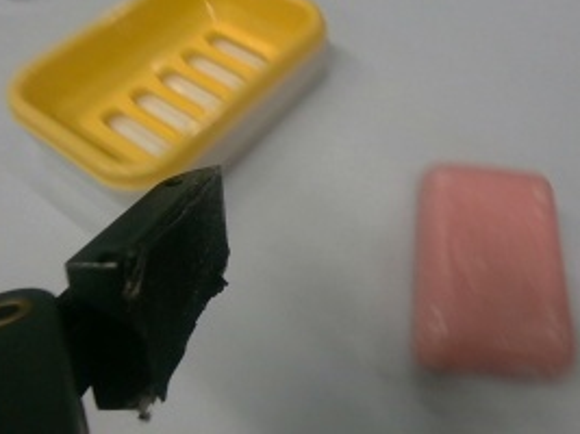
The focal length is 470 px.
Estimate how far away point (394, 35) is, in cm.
27.9
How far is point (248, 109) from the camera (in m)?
0.20
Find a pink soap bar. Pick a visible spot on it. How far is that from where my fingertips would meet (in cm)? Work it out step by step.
Where the fingertips would meet: at (399, 200), depth ≈ 11.2 cm
Pink soap bar: at (494, 265), depth ≈ 16.3 cm
Ahead = object depth − fingertip depth = 16.3 − 11.2 = 5.1 cm
Right of the fingertips ≈ 3.7 cm
Down from the fingertips ≈ 2.6 cm
Total distance = √(ahead² + right² + down²) = √(5.1² + 3.7² + 2.6²) = 6.8 cm
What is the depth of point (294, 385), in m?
0.17
